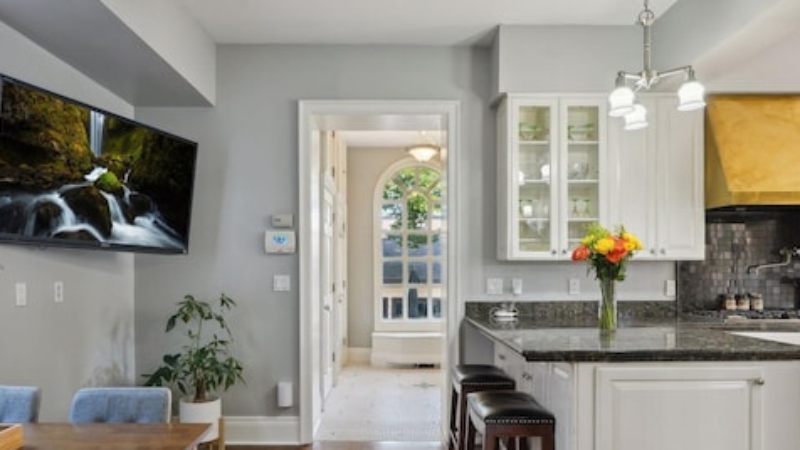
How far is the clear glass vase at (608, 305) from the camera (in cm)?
265.2
